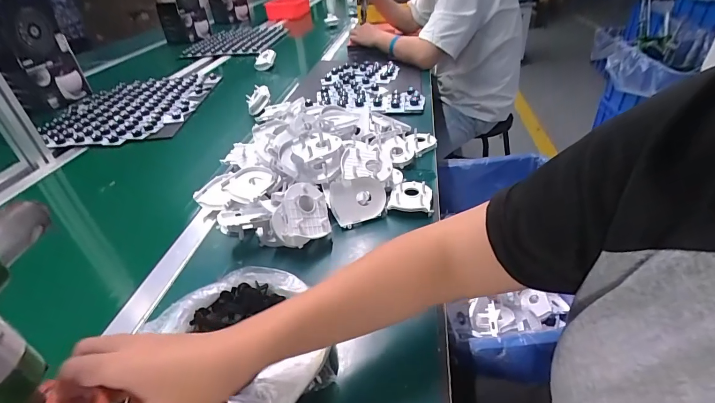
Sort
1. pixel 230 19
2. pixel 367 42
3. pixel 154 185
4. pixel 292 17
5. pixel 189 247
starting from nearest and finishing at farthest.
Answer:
pixel 189 247
pixel 154 185
pixel 367 42
pixel 230 19
pixel 292 17

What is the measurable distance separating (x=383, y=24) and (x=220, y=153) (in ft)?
2.86

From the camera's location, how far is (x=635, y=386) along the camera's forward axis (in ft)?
0.68

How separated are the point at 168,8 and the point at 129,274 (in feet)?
3.71

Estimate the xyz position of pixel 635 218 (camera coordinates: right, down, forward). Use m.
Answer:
(0.162, 0.010, 0.213)

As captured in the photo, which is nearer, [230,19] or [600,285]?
[600,285]

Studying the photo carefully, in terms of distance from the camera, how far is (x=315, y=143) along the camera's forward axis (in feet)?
2.01

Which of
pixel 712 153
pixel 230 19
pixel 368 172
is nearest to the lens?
pixel 712 153

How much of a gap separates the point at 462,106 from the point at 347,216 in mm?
846

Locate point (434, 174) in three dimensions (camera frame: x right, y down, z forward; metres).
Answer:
(0.134, -0.048, 0.637)

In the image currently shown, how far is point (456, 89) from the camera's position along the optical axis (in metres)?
1.19

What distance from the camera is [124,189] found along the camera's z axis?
874mm

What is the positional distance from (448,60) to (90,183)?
980mm

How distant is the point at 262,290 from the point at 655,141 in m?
0.38

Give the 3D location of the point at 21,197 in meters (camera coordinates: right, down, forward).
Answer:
(-0.679, -0.008, 0.743)

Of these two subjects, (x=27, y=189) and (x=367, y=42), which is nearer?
(x=27, y=189)

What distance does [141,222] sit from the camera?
3.064ft

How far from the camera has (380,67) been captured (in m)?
1.06

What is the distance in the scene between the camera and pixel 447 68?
3.683 feet

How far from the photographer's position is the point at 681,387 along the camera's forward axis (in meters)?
0.19

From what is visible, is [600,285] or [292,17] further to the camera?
[292,17]

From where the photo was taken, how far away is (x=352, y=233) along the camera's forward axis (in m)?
0.54

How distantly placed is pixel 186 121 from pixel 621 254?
0.93 m
